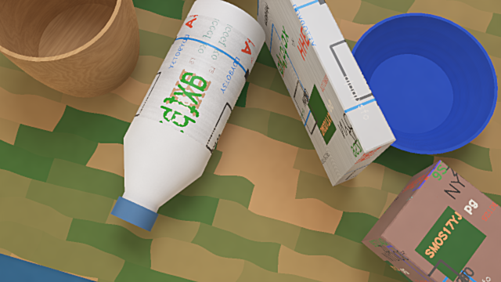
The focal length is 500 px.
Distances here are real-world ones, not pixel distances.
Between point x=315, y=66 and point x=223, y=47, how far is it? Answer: About 3 inches.
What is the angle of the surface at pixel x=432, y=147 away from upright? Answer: About 36 deg.
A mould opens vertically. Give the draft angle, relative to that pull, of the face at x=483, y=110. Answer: About 34 deg.
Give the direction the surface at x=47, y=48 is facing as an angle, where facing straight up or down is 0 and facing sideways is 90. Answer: About 0 deg.
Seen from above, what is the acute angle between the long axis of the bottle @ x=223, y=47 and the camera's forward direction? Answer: About 23 deg.
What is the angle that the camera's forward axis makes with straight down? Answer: About 15 deg.
